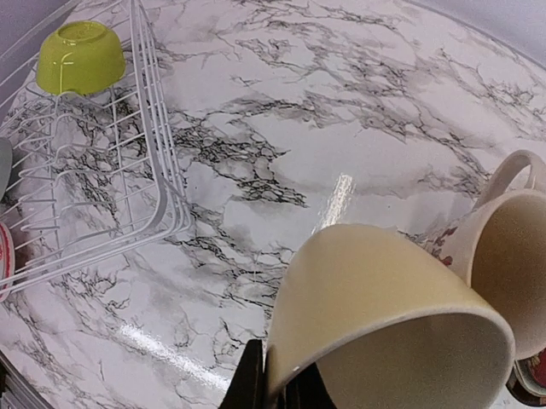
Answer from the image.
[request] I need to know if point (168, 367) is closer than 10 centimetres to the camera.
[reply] No
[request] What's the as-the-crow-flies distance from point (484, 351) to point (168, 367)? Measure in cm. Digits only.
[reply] 27.7
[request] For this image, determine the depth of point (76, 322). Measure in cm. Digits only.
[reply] 27.8
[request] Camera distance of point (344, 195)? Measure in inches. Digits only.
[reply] 10.5
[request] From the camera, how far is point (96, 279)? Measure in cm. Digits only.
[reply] 28.5
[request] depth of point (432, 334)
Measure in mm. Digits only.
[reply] 110
